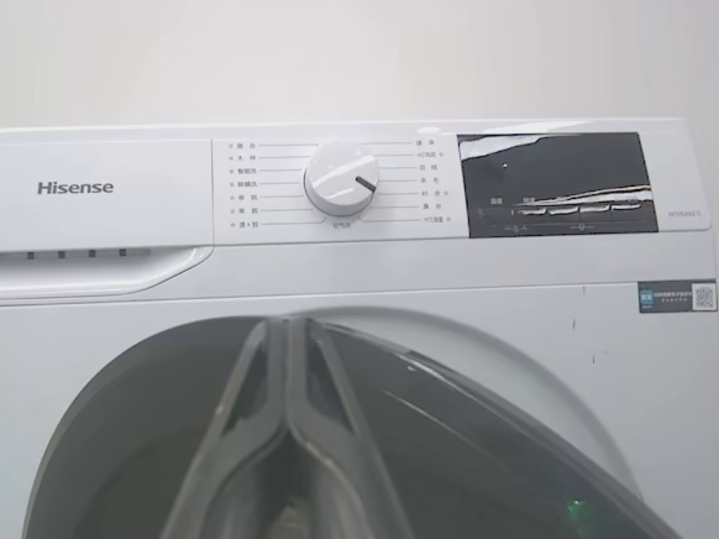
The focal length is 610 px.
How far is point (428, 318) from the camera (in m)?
0.463
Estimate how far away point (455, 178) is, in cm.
46.4
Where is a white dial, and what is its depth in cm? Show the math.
Location: (339, 181)
Edges: (325, 211), (359, 144)
Span in the image = sqrt((359 - 325)**2 + (211 - 144)**2) = 75 px
Physical span ~ 5.6 cm
Distance from the camera = focal length * physical span / span in the image = 610 * 5.6 / 75 = 45.5 cm
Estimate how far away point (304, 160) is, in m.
0.457
